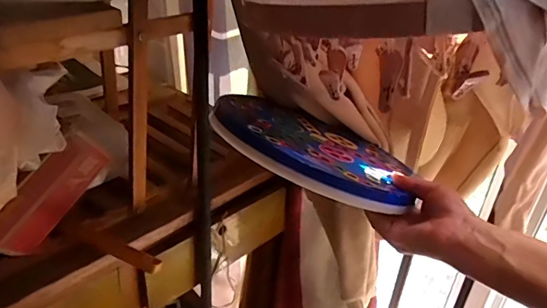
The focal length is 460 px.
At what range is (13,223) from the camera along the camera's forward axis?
54.8 centimetres

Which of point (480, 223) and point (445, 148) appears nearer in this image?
point (480, 223)

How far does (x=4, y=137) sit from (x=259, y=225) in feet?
1.934

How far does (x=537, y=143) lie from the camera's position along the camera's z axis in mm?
488

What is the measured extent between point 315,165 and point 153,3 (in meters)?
0.799

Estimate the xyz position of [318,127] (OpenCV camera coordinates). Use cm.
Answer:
(6.1, -3.6, 62.3)

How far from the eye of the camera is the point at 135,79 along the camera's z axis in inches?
25.00

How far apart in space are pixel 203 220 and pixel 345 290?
0.265 m

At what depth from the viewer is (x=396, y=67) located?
37.5 cm

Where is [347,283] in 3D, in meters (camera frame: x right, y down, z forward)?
(0.123, 0.214, 0.763)

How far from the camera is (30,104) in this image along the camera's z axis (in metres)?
0.496

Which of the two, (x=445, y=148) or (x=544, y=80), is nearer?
(x=544, y=80)

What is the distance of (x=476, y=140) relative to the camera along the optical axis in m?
0.746

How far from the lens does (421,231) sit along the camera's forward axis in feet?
1.443

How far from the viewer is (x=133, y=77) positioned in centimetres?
63.2

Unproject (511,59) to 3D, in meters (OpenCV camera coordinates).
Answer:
(0.165, -0.065, 0.318)

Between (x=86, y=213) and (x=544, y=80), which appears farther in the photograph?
(x=86, y=213)

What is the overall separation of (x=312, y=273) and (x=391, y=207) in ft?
1.812

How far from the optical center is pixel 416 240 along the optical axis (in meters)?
0.439

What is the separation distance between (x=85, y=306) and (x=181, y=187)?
0.232m

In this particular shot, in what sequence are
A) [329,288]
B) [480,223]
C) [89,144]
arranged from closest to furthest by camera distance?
[480,223] → [89,144] → [329,288]

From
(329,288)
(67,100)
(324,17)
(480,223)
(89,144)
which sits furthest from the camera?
(329,288)

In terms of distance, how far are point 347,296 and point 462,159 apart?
0.301m
